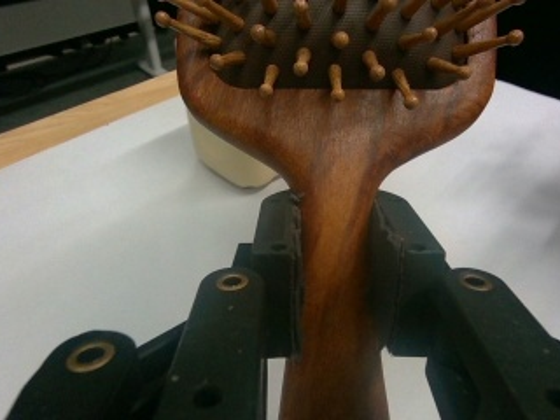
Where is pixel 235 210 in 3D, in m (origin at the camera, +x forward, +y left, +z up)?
(0.310, 0.036, -0.001)

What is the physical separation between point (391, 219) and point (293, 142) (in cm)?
3.0

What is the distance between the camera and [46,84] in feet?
5.79

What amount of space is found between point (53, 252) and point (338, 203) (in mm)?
261

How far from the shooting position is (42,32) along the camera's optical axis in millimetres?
1453

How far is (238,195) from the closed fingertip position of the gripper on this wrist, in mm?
218

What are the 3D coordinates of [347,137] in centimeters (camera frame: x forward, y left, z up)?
(9.3, -1.7, 1.8)

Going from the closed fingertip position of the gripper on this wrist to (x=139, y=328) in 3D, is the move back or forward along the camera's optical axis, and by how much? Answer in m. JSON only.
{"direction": "forward", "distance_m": 0.126}

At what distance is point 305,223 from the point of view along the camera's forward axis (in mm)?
92

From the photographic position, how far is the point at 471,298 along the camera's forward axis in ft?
0.21

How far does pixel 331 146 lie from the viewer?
0.304 feet

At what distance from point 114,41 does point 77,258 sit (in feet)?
7.20

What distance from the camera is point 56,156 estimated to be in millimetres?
359

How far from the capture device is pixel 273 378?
21.5 cm

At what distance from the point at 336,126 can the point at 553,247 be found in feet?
0.92

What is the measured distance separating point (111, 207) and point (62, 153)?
0.10m

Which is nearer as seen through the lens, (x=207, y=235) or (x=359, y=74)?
(x=359, y=74)

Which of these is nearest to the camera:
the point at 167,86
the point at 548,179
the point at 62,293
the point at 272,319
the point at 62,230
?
the point at 272,319

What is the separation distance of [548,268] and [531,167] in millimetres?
127

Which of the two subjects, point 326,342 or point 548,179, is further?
point 548,179

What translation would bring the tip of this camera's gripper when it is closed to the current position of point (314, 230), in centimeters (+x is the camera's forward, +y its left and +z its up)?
(-2.1, 0.7, 0.2)

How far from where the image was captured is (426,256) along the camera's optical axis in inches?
2.82

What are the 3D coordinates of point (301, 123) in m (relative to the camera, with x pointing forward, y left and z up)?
(0.093, -0.006, 0.021)

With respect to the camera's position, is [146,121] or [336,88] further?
[146,121]

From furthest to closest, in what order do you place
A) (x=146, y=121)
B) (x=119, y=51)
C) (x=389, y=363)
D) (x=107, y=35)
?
(x=119, y=51), (x=107, y=35), (x=146, y=121), (x=389, y=363)

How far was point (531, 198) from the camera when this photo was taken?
32.4 cm

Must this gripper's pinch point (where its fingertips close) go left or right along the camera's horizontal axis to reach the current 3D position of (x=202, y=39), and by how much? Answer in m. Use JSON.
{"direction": "left", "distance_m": 0.034}
